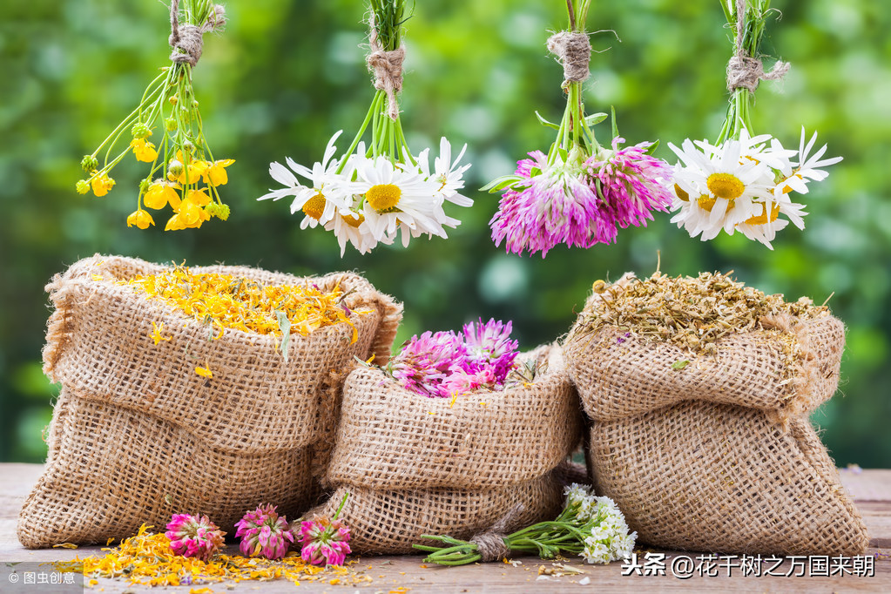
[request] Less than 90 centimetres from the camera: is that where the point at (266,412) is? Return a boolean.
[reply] true
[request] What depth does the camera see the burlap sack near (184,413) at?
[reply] Close to 56.1 centimetres.
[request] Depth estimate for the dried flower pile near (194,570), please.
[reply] The dried flower pile near (194,570) sits about 54.2 centimetres away.
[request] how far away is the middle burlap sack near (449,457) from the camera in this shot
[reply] It's 55.6 centimetres away.
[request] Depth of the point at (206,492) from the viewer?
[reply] Maybe 57.7 centimetres.
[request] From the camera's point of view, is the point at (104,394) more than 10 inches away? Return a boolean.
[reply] true
